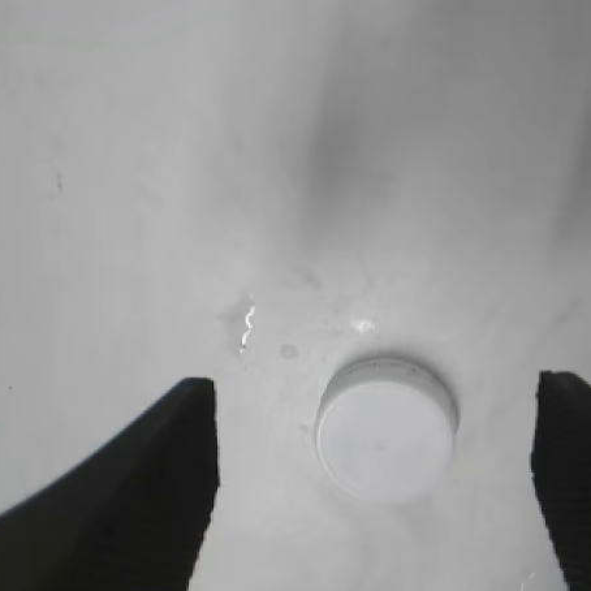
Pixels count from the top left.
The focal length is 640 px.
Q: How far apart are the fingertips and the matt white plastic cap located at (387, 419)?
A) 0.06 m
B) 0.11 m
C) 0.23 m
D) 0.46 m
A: A
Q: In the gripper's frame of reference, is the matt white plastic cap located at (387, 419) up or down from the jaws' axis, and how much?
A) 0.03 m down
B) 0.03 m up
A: A
